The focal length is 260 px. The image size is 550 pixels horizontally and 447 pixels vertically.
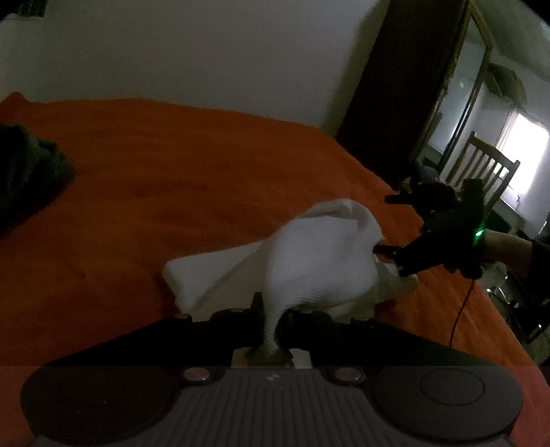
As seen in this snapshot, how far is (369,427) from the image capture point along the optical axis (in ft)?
0.13

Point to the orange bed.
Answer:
[172,172]

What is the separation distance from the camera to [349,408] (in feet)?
0.15

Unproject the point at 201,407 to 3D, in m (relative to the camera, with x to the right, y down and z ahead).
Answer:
(-0.016, 0.038, 0.045)

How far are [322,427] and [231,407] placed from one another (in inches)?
0.80

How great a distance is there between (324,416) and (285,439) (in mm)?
10

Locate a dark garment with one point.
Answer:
(28,172)

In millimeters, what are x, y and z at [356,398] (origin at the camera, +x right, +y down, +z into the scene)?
(19, 38, 48)

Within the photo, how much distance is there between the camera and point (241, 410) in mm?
45

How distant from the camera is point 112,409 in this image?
38 mm

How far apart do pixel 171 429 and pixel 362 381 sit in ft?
0.15

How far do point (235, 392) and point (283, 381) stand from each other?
0.01m

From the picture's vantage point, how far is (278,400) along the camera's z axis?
0.160 ft

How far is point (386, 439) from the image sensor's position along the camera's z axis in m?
0.03

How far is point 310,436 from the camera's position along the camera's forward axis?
0.125ft

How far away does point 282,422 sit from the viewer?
0.139 ft

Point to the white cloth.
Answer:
[320, 261]
